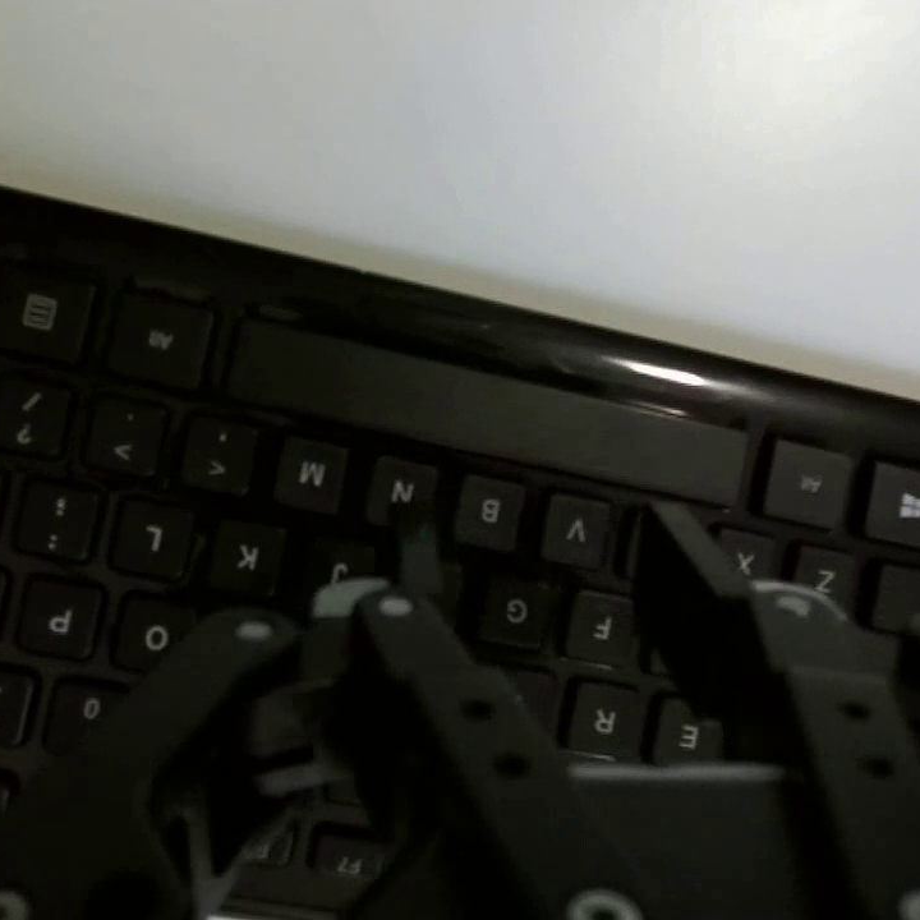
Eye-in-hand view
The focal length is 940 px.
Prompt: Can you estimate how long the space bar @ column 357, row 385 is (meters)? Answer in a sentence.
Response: It comes to about 0.109 meters.

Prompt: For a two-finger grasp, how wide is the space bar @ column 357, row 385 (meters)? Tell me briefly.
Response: Close to 0.016 meters.

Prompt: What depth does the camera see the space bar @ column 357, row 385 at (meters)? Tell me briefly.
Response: 0.191 meters.

